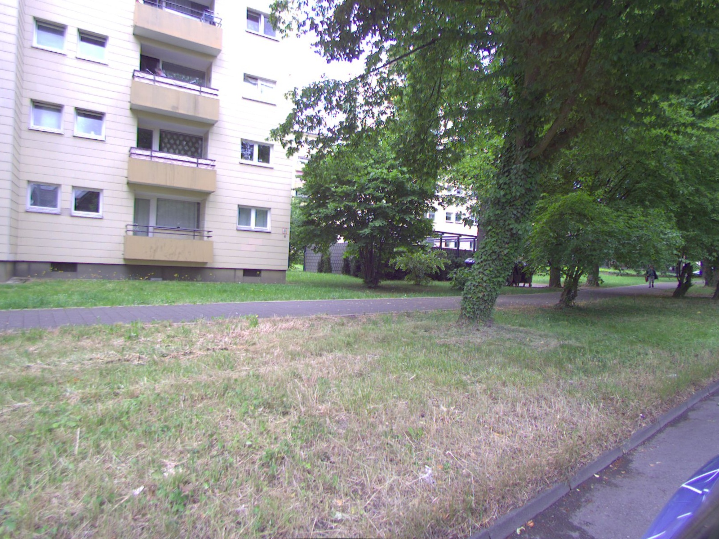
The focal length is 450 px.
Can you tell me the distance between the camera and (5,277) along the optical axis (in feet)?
42.4

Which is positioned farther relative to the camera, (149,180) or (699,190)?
(149,180)

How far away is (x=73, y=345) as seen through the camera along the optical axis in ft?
17.2

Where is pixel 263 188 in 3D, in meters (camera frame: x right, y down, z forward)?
(-4.07, -3.27, 18.53)

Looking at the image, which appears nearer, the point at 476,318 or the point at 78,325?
the point at 78,325

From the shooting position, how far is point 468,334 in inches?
292

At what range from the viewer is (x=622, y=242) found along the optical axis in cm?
957

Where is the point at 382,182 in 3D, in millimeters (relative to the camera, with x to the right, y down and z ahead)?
(801, -2985, 15943)

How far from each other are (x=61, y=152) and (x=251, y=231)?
23.4 feet

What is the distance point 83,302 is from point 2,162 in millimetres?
7047

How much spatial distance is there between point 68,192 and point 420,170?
12266mm

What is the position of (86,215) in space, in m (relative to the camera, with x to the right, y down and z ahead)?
(-9.55, -1.82, 15.16)

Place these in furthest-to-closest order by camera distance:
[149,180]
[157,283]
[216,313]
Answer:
1. [149,180]
2. [157,283]
3. [216,313]

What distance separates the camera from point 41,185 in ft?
48.0

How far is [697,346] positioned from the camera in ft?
24.7

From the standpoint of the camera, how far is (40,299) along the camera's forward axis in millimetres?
8821

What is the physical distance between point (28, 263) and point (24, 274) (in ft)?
1.14

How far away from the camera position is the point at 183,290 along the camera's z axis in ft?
42.0

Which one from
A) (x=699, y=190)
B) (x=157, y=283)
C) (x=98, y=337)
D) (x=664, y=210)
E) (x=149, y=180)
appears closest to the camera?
(x=98, y=337)

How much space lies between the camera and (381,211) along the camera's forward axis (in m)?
16.3

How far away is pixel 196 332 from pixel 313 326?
6.77 ft

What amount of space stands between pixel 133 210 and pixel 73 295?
7355 mm

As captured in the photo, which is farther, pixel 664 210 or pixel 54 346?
pixel 664 210
